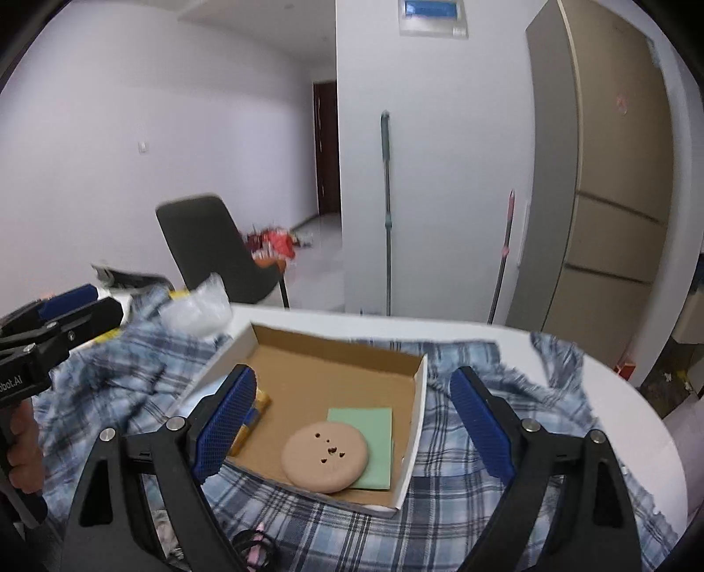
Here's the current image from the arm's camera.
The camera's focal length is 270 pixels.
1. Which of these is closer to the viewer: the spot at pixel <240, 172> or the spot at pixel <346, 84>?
For the spot at pixel <240, 172> versus the spot at pixel <346, 84>, closer to the camera is the spot at pixel <346, 84>.
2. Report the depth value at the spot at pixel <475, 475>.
The distance between the lens and the spot at pixel <475, 475> is 19.4 cm.
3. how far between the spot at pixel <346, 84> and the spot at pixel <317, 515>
Between the spot at pixel <346, 84> and the spot at pixel <317, 515>, the distance is 145.8 cm.
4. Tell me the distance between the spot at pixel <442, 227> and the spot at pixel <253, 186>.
Straight-line distance, the spot at pixel <442, 227> to the spot at pixel <253, 186>: 207.0 cm.
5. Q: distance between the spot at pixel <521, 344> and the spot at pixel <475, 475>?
The distance of the spot at pixel <521, 344> from the spot at pixel <475, 475> is about 25.0 cm.
